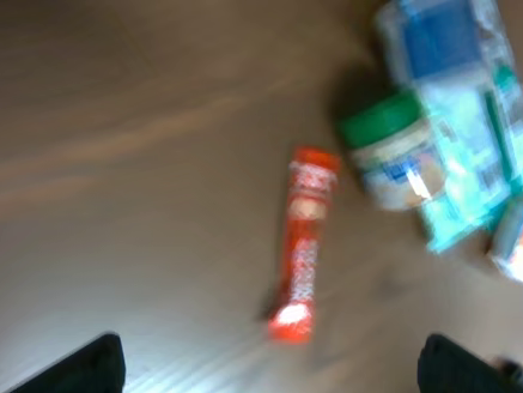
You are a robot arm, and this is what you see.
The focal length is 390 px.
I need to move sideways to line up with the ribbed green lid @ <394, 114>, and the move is 9 cm right.
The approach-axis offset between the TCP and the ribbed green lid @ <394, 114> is 22 cm.
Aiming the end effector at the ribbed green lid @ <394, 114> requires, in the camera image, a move up.
